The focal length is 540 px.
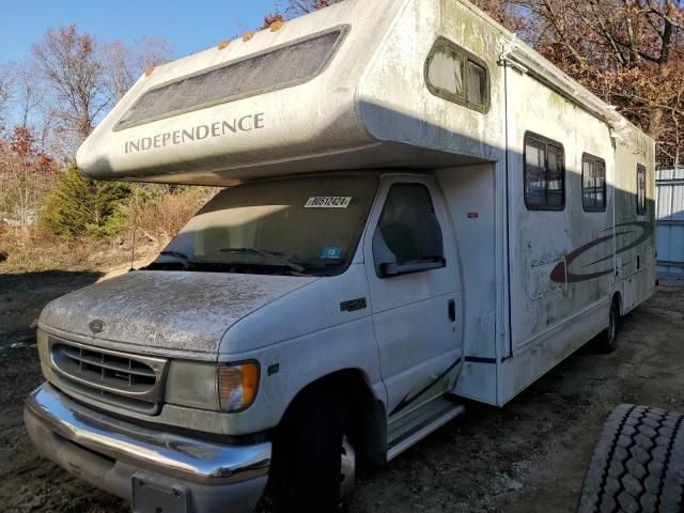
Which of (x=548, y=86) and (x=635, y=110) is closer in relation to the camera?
(x=548, y=86)

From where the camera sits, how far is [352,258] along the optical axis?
10.5 ft

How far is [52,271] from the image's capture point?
14.7 m

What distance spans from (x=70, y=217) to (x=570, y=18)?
58.4 ft

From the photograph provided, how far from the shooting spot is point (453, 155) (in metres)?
3.67

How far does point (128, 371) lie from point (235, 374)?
2.10 feet

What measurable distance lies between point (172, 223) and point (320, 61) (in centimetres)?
1415

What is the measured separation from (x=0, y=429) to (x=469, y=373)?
3866 mm

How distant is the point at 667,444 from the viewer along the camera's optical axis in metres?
2.30

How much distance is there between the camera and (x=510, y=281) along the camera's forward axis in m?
4.19

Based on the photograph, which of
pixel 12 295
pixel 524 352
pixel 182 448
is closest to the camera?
pixel 182 448

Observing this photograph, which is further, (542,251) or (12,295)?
(12,295)

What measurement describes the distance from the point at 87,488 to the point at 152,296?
151cm

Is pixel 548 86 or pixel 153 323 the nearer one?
pixel 153 323

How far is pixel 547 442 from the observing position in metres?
4.32

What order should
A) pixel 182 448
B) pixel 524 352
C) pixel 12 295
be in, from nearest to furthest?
pixel 182 448 < pixel 524 352 < pixel 12 295

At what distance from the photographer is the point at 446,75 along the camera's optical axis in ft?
11.7

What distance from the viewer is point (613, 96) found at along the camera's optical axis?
15641 millimetres

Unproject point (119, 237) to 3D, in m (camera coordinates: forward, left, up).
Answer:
(18.44, 7.68, 0.64)

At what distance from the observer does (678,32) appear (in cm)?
1614

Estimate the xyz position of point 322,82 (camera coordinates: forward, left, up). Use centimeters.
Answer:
(304, 11, 99)

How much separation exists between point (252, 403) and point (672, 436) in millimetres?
1886

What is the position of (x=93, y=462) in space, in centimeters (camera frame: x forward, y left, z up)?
(273, 127, -105)
